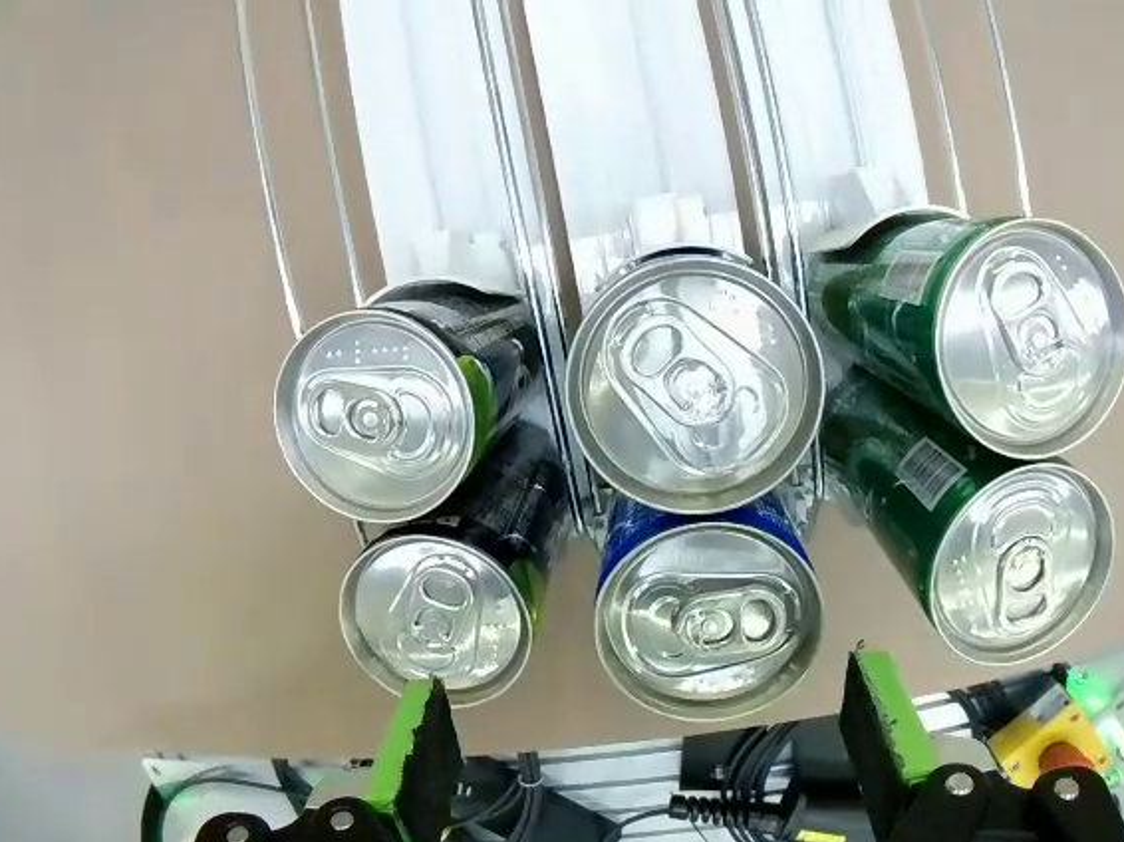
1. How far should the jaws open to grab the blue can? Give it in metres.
0.050 meters
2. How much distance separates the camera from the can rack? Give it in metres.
0.239 meters
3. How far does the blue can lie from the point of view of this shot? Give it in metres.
0.153 meters
